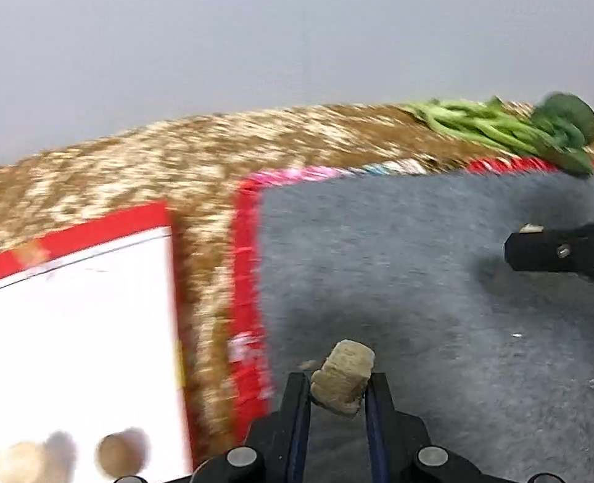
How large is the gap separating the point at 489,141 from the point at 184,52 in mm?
303

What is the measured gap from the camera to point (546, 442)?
5.48 inches

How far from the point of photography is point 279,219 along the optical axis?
250 millimetres

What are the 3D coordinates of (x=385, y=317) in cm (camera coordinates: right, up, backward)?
(4.8, -4.1, -20.1)

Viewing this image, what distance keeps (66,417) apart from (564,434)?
270 mm

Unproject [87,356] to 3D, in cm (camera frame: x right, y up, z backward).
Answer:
(-12.7, -6.4, -19.6)

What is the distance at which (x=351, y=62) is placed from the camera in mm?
350

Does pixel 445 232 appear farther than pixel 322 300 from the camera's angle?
Yes

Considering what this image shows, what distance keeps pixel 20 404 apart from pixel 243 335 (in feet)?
0.508

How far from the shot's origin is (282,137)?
330 millimetres

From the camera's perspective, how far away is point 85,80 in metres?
0.325

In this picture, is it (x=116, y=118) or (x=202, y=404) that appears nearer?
(x=202, y=404)

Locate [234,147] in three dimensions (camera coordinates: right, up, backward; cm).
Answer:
(-5.5, 8.2, -32.3)

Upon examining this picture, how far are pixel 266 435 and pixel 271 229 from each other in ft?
0.555

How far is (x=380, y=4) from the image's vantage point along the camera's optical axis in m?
0.306

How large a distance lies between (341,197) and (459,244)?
0.086 m

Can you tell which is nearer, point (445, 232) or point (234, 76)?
point (445, 232)

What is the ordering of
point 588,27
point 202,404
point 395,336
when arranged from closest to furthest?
point 202,404 < point 395,336 < point 588,27

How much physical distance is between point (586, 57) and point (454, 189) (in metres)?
0.309

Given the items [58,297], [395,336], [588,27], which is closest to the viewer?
[395,336]

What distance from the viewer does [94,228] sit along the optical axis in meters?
0.243

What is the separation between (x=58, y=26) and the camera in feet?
0.910

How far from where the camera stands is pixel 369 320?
19.9 cm
